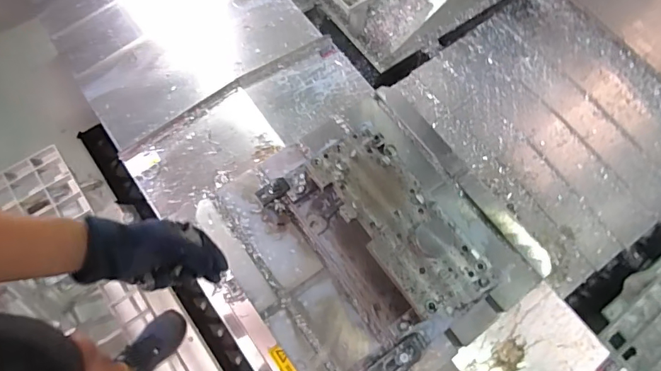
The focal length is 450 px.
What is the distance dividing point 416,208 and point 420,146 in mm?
269

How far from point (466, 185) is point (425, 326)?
1.161 ft

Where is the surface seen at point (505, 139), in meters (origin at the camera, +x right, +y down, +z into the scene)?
(0.598, -0.158, 1.558)

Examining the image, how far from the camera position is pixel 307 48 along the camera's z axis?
1382mm

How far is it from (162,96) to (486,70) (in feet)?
3.690

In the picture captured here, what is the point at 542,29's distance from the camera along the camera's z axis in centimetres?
171.9

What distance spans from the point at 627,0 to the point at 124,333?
194.3cm

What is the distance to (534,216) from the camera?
57.92 inches

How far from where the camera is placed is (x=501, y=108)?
63.35 inches

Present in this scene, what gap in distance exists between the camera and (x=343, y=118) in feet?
3.822

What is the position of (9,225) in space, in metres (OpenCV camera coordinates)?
(-0.284, 0.036, 0.398)

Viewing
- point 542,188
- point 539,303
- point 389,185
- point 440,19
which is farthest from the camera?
point 440,19

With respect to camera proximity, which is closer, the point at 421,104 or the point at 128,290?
the point at 128,290

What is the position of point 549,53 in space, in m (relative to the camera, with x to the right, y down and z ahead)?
(0.810, -0.488, 1.688)

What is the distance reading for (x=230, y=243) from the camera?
100.4cm

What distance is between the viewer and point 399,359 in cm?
87.8

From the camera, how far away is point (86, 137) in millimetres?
1670

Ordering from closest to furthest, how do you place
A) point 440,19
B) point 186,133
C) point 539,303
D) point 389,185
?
point 389,185, point 539,303, point 186,133, point 440,19

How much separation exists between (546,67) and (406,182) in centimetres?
107.4

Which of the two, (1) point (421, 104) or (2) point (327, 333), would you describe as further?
(1) point (421, 104)

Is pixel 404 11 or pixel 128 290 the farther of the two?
pixel 404 11

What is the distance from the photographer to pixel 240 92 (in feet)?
4.237

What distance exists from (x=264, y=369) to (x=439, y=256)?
0.809m
